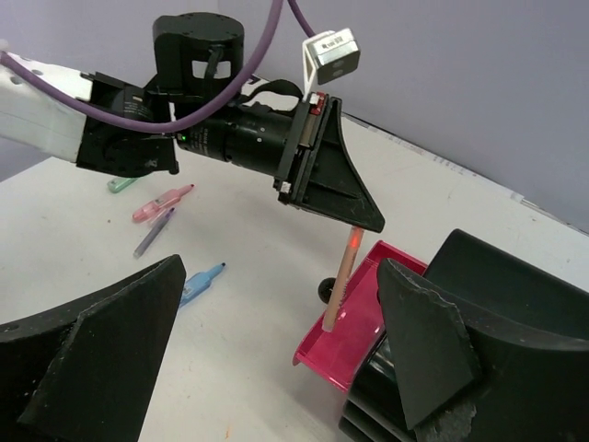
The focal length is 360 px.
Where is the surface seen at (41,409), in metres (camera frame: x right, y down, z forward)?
(-0.048, 0.035, 0.068)

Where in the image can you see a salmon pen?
(341, 276)

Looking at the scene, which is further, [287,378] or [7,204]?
[7,204]

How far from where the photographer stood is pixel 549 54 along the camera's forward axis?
489mm

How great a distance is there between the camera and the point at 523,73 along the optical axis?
52.2 centimetres

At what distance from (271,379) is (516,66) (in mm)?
556

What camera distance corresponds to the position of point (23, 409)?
0.06 metres

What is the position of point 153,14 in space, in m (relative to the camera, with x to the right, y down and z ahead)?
(-0.306, -0.457, 0.769)

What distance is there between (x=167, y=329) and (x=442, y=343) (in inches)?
3.79

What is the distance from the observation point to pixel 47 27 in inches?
25.52

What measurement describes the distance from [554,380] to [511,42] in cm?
60.6

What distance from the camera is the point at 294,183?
306 millimetres

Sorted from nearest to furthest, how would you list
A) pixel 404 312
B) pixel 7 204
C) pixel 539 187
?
pixel 404 312
pixel 539 187
pixel 7 204

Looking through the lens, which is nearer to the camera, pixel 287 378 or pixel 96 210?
pixel 287 378

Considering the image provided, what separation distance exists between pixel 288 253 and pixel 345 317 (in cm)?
17.7

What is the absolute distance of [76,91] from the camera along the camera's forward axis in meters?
0.28

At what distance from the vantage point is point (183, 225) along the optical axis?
1.954 feet

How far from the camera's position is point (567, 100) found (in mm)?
504

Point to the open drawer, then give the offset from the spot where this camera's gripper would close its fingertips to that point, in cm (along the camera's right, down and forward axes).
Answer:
(368, 322), offset (8.8, 9.0, 24.8)
